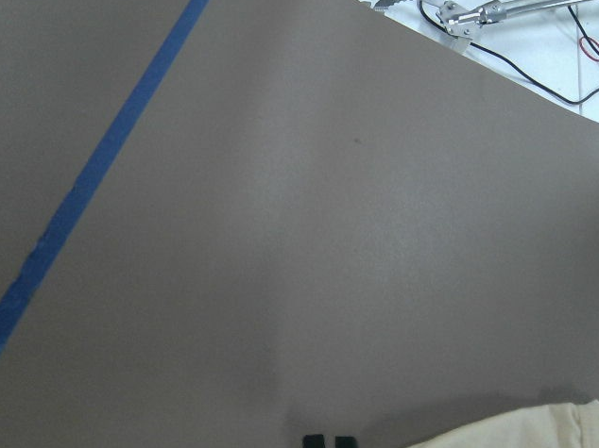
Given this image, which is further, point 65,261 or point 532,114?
point 532,114

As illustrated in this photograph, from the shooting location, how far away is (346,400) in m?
0.205

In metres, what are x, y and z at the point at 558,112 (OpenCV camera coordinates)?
(0.201, -0.087, 0.340)

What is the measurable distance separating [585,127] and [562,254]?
0.408 ft

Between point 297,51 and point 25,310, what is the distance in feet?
0.685

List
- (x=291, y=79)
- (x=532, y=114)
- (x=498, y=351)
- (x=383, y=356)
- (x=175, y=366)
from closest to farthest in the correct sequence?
1. (x=175, y=366)
2. (x=383, y=356)
3. (x=498, y=351)
4. (x=291, y=79)
5. (x=532, y=114)

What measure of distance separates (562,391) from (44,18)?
0.349 metres

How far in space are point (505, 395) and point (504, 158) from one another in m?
0.156

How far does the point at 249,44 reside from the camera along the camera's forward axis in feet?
0.886

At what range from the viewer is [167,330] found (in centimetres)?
19.3

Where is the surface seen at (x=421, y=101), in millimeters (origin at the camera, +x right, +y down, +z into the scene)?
(83, -83, 298)

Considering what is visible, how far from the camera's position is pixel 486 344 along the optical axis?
0.788 feet

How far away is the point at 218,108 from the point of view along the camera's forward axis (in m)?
0.245

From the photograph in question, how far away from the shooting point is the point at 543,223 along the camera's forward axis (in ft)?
0.948

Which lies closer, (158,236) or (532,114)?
(158,236)

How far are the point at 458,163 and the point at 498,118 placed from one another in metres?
0.061

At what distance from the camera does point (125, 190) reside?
21.1 cm

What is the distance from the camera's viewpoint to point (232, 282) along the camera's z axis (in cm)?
21.0

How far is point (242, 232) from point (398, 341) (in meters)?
0.097

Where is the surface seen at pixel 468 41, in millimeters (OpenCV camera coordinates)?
(185, -202, 483)

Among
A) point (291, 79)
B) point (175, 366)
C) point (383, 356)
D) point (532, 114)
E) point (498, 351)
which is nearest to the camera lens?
point (175, 366)

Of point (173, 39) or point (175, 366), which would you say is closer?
point (175, 366)

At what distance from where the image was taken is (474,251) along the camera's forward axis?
0.262 meters
